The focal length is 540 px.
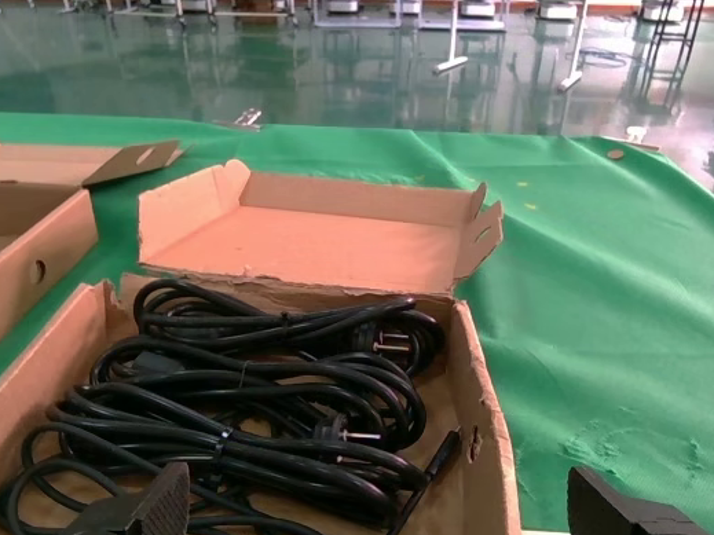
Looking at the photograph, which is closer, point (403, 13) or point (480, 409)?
point (480, 409)

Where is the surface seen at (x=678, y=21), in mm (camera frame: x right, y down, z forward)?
(2402, -1839, 3927)

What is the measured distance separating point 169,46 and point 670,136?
3586 millimetres

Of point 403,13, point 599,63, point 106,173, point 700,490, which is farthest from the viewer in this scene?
point 403,13

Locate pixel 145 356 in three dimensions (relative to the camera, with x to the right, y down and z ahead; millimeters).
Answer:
(-129, 54, 328)

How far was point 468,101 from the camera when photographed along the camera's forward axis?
3.069 meters

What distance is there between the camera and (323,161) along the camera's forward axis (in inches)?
25.07

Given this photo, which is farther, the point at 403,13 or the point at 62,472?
the point at 403,13

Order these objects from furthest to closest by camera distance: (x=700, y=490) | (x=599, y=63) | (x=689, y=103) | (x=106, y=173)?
(x=599, y=63) > (x=689, y=103) > (x=106, y=173) > (x=700, y=490)

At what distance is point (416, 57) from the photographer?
3.798 m

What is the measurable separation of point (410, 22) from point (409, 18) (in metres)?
0.095

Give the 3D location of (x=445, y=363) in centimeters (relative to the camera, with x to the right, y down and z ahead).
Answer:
(5.6, 6.1, 34.3)

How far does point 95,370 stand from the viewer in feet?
1.074

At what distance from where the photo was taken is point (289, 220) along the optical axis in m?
0.508

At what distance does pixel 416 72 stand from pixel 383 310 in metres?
3.475

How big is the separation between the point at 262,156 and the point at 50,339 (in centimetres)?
39.0

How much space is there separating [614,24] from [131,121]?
15.468ft

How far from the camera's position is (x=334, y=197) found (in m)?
0.527

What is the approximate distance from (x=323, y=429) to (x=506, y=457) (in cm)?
9.4

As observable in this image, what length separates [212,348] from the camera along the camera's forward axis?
1.074 ft

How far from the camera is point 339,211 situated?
0.523 m

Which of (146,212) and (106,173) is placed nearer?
(146,212)

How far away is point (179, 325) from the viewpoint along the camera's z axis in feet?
1.099
